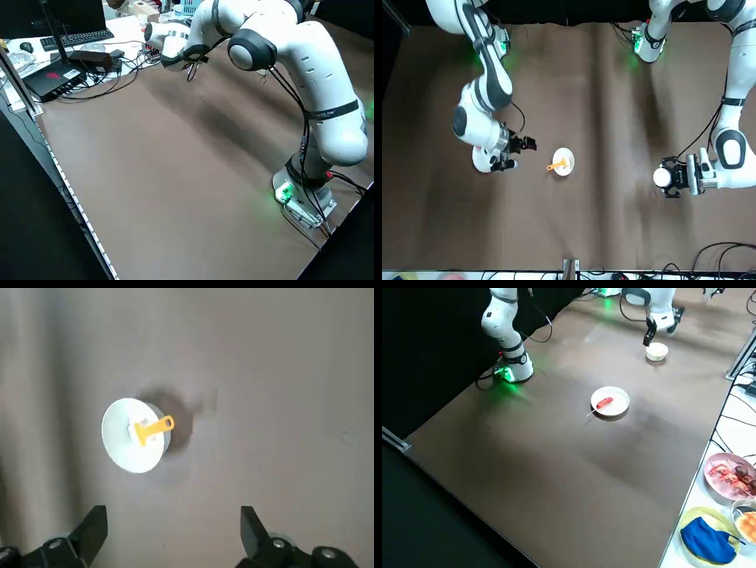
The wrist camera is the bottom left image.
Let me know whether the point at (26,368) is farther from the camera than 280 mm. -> Yes
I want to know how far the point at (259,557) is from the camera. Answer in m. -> Maybe 0.085 m.
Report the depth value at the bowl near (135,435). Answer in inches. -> Roughly 15.3 in.
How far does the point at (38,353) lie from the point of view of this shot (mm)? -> It's roughly 456 mm from the lens.
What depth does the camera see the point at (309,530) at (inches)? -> Close to 12.4 in.
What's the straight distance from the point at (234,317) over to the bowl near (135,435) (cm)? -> Estimated: 23.8 cm.
